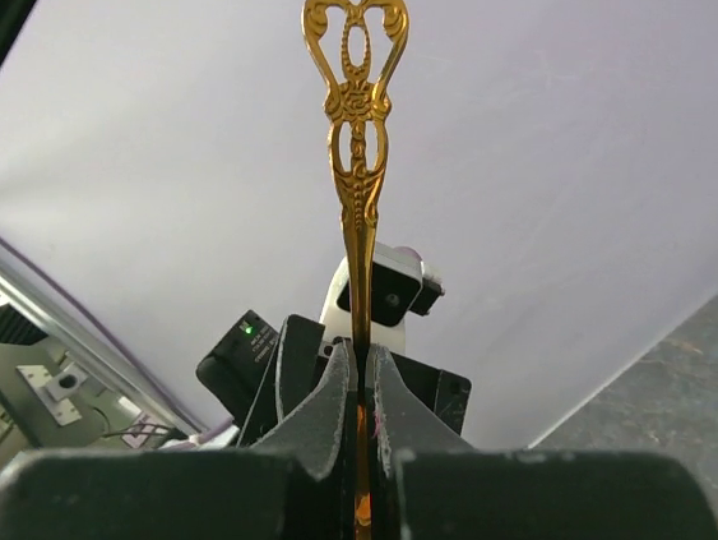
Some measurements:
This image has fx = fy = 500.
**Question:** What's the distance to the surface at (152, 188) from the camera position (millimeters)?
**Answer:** Close to 747 millimeters.

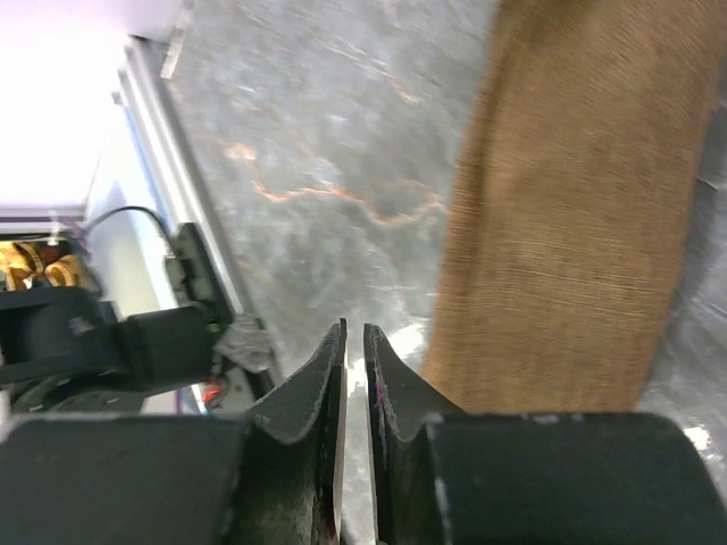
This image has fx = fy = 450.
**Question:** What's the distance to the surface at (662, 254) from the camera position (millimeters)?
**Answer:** Close to 143 millimeters.

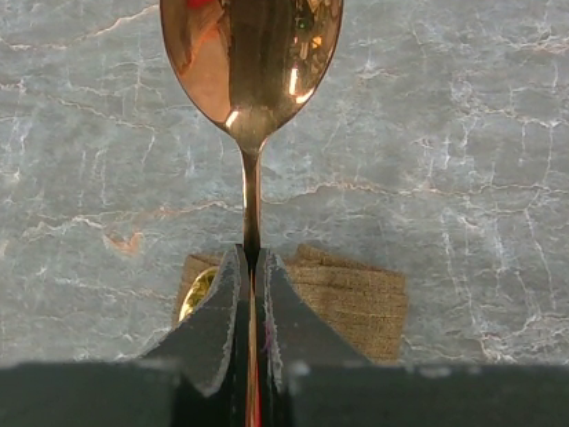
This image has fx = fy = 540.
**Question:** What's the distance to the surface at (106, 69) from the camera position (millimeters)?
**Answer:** Close to 298 millimeters.

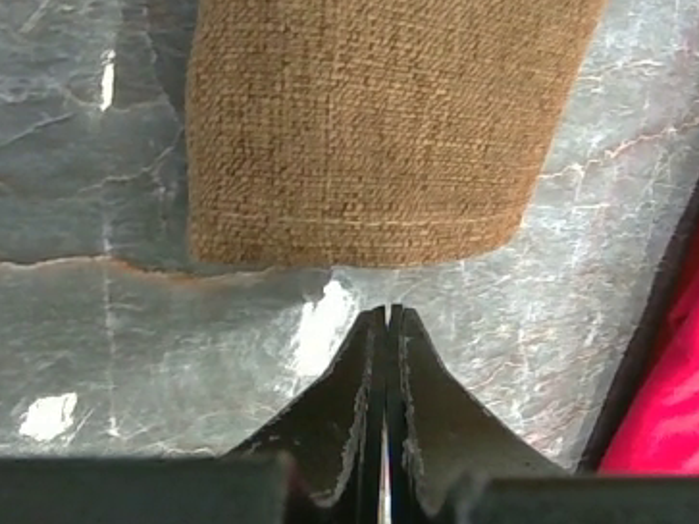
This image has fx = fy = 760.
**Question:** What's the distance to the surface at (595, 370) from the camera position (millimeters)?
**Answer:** Close to 223 millimeters.

